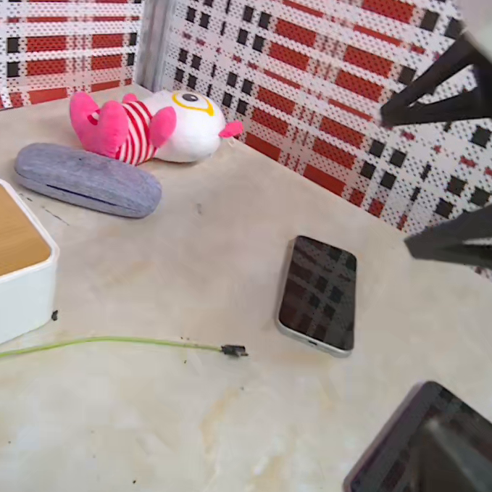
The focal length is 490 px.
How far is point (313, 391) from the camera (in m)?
0.39
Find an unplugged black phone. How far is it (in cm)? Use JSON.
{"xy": [320, 274], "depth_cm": 50.6}
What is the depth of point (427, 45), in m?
0.62
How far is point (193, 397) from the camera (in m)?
0.36
